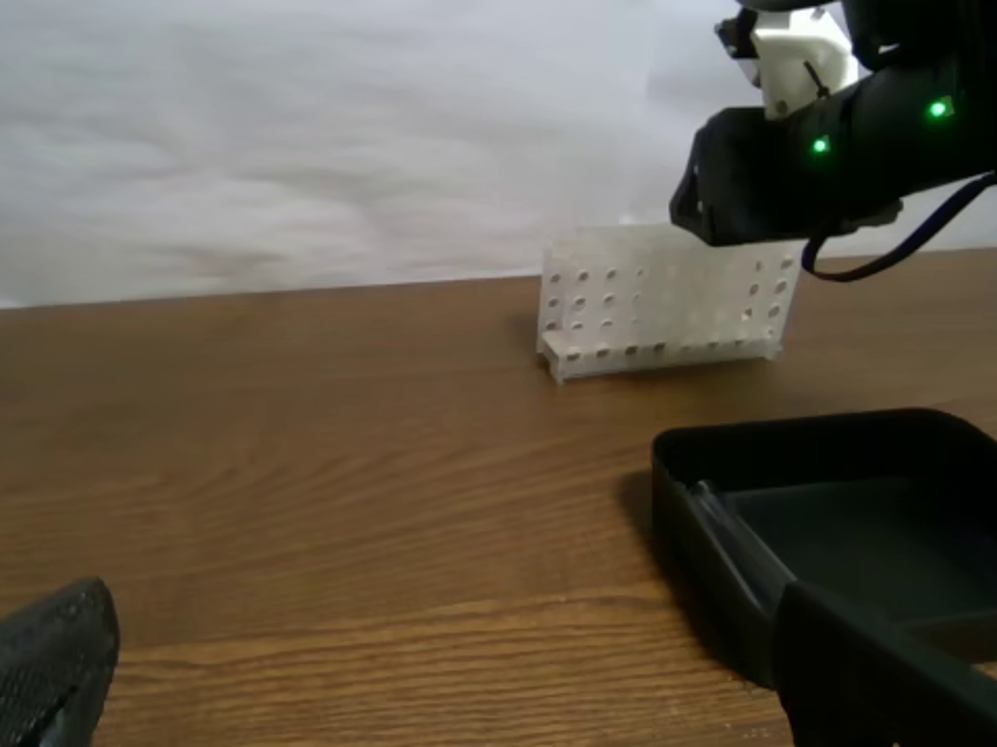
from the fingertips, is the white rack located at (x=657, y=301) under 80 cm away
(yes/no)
yes
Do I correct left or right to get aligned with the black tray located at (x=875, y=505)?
right
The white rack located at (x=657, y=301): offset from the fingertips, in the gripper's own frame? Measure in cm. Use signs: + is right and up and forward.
(12.7, -8.8, 37.5)
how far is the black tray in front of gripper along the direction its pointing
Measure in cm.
24.1
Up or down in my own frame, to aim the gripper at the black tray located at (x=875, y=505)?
down
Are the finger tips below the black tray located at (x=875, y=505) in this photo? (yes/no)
yes
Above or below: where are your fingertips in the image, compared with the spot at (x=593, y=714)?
above
